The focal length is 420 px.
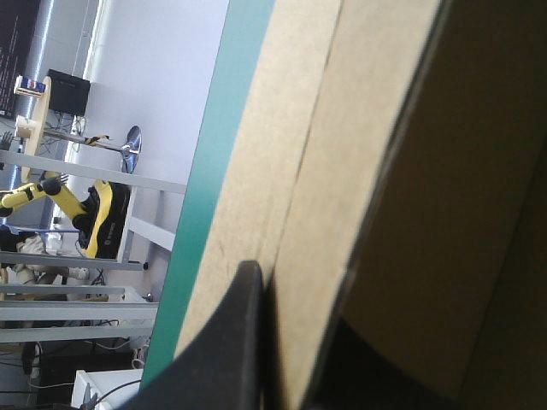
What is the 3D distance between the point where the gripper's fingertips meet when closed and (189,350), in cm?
4.7

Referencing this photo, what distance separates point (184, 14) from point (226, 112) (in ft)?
5.55

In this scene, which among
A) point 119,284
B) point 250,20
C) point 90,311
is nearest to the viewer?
point 250,20

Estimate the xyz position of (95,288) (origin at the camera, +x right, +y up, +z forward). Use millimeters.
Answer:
(-753, -451, 1838)

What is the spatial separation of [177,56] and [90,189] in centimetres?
80.0

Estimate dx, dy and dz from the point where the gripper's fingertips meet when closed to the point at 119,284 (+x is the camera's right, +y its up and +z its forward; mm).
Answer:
(-716, -448, 1898)

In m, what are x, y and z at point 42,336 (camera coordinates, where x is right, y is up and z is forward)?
(-0.767, -0.514, 1.439)

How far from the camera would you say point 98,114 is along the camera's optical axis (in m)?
2.85

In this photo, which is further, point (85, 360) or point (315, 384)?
point (85, 360)

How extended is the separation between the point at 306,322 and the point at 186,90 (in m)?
1.93

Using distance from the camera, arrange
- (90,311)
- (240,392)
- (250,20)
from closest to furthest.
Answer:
(240,392) → (250,20) → (90,311)

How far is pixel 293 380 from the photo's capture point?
0.07 metres

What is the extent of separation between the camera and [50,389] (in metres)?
1.62

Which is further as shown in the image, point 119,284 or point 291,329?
point 119,284

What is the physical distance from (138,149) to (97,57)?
128.0 cm

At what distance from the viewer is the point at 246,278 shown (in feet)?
0.35

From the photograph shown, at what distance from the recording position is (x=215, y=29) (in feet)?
5.92

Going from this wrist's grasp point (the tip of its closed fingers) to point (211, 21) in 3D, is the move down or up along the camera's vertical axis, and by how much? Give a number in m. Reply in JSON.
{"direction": "up", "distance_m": 0.737}

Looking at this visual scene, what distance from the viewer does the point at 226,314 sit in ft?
0.29

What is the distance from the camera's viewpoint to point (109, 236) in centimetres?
197.8

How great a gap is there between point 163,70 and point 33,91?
692mm

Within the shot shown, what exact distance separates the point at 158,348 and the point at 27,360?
140.1 centimetres

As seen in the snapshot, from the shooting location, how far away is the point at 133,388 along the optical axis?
1.21 meters

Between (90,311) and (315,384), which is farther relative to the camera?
(90,311)

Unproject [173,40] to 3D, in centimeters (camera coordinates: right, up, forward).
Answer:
(-48.3, 71.7, 211.8)

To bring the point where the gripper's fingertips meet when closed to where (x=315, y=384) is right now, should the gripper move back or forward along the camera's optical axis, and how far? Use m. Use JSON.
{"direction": "back", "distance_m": 0.058}

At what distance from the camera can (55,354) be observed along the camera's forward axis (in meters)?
1.60
